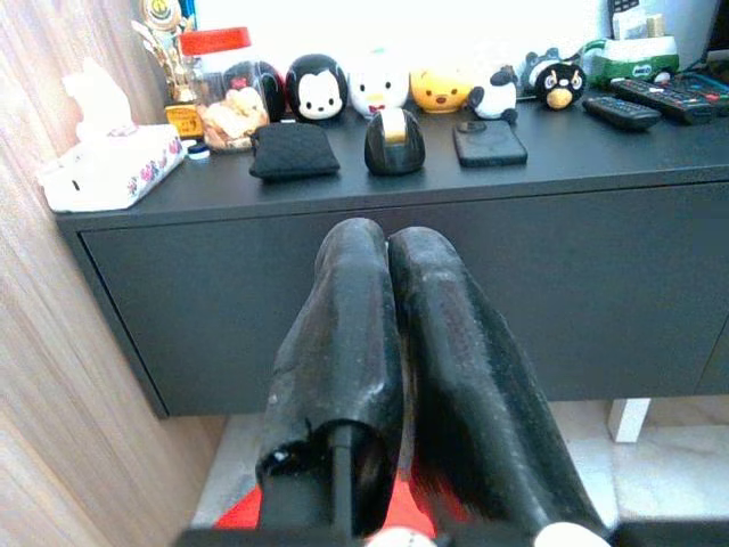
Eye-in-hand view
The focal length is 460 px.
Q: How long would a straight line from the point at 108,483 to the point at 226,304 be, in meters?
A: approx. 0.283 meters
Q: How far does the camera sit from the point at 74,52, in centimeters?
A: approx. 59.7 centimeters
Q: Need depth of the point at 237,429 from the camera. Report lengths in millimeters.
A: approx. 968 millimeters
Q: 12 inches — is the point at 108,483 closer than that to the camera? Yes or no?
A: no
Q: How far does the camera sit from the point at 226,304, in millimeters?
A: approx. 587 millimeters
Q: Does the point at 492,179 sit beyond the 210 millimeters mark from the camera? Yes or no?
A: yes
